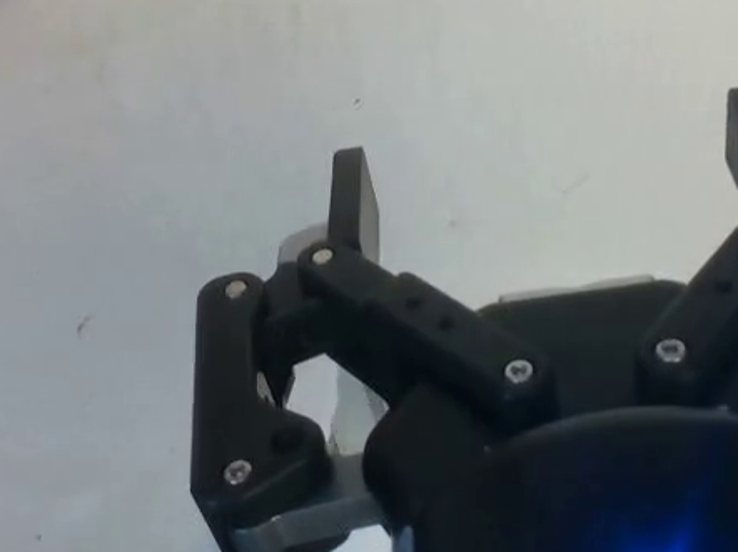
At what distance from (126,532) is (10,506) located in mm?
83

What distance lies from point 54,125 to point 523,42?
240 millimetres

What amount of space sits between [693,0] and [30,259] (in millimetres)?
378

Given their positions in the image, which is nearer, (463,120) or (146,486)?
(463,120)

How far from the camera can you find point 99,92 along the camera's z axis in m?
0.51

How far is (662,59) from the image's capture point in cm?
53.2

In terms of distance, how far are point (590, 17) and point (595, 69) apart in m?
0.03

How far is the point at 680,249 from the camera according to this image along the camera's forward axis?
2.049 feet

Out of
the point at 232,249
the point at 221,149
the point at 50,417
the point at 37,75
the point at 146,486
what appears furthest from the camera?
the point at 146,486

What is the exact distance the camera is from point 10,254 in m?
0.57

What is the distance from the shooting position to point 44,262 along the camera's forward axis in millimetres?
575

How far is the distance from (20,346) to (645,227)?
1.245ft

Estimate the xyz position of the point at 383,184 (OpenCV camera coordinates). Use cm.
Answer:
(0.8, -5.1, 56.6)

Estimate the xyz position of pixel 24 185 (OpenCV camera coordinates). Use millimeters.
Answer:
(-178, -47, 541)

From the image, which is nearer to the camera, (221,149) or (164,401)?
(221,149)

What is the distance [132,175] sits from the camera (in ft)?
1.79

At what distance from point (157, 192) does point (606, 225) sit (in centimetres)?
26.2

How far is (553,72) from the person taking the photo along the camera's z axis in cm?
53.0

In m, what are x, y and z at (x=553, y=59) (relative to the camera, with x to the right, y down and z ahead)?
(0.096, -0.113, 0.525)

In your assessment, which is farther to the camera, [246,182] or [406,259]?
[406,259]

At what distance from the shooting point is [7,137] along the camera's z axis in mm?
522

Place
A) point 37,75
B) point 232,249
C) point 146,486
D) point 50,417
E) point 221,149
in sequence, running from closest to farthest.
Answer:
point 37,75
point 221,149
point 232,249
point 50,417
point 146,486

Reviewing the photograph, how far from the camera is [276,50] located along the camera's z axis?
505 millimetres
